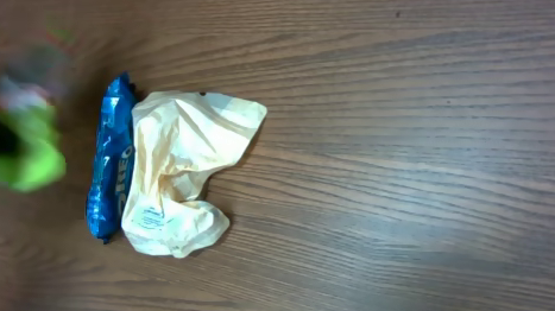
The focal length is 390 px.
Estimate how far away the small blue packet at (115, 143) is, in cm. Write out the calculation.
True size ≈ 18.6 cm
Edge pixels: (102, 238), (126, 74)
Size in the image = √((126 - 102)² + (238 - 74)²) = 166 px
Distance from the camera = focal length · true size / size in the image = 390 · 18.6 / 166 = 43.7 cm
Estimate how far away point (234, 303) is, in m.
0.400
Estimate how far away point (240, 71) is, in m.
0.415
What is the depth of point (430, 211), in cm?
33.5
